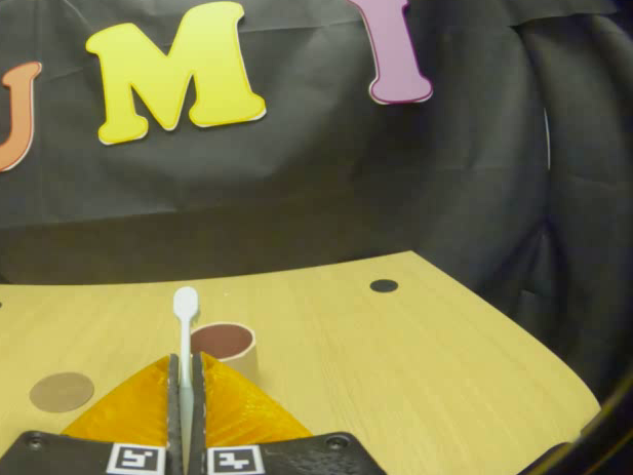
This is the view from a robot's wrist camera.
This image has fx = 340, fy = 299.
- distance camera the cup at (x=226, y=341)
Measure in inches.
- 13 inches
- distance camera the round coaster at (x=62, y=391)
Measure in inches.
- 11 inches
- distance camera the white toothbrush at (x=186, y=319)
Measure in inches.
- 6 inches
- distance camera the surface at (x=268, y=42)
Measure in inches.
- 22 inches
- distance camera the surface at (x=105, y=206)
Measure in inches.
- 23 inches
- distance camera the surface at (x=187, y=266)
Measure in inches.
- 26 inches
